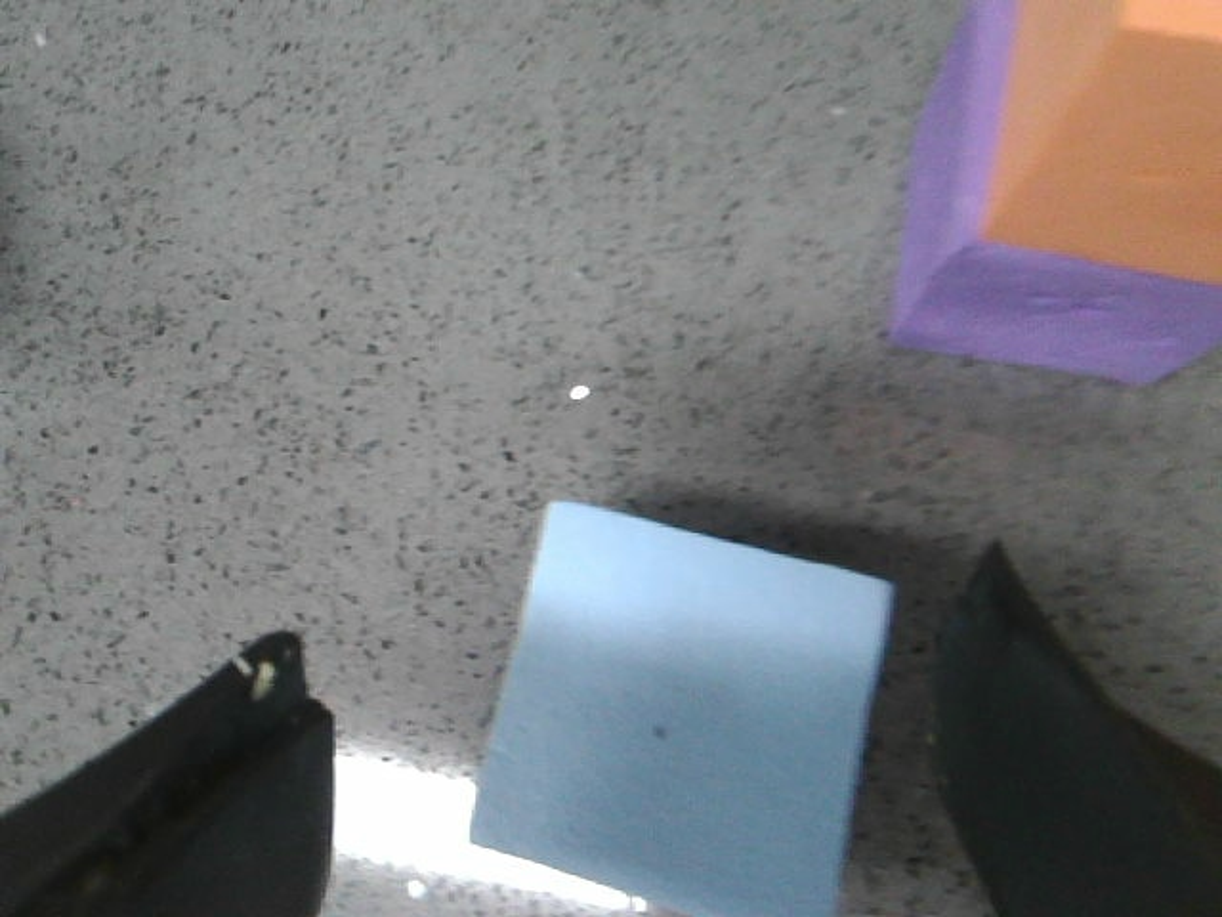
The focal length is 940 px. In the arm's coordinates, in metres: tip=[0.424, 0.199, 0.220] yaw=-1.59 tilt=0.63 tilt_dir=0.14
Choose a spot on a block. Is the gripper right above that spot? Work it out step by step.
Block: pixel (688, 709)
Spot straight below the gripper: (656, 693)
Gap right in the image ≈ 0.005 m
Gap up in the image ≈ -0.003 m
Image right, in the arm's axes = (cos(yaw), sin(yaw)) = (cos(-1.59), sin(-1.59)) = (-0.019, -1.000)
Image up, in the arm's axes = (-sin(yaw), cos(yaw)) = (1.000, -0.019)
Move = gap right × image right + gap up × image up = 0.005 × (-0.019, -1.000) + (-0.003) × (1.000, -0.019) = (-0.003, -0.005) m
Target = tip + move = (0.424, 0.199) + (-0.003, -0.005) = (0.421, 0.194) m
Distance to move = √((-0.003)² + (-0.005)²) = 0.006 m
Lined up (within 0.02 m)? 0.006 < 0.02, so yes
